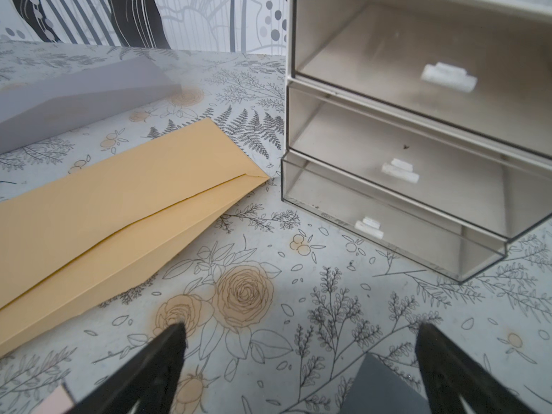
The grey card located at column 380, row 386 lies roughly 8 cm from the fingertips.
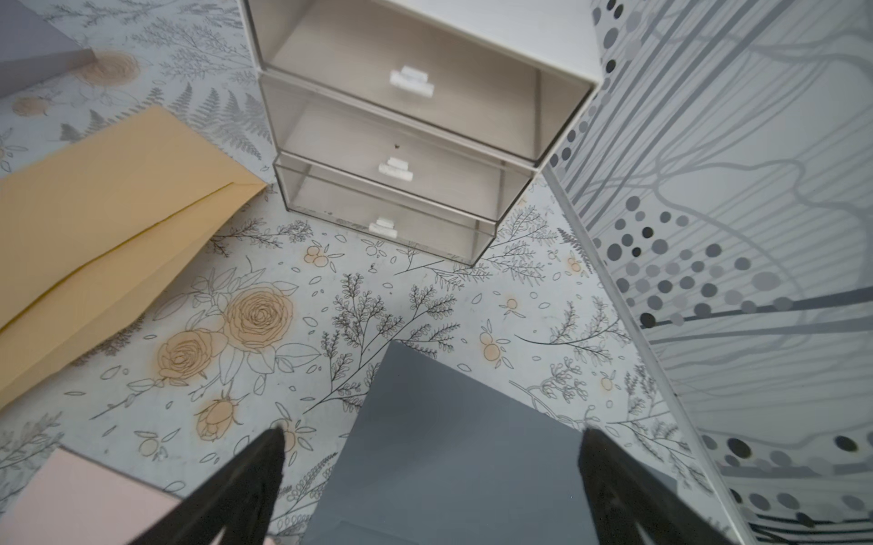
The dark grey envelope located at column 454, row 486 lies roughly 11 cm from the fingertips.
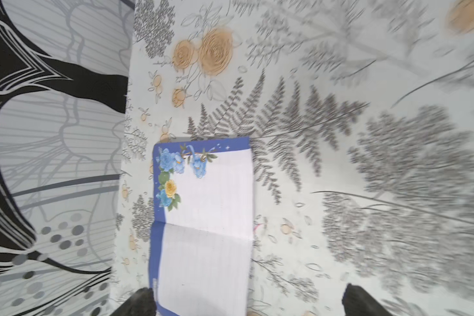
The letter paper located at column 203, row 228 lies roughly 13 cm from the fingertips.
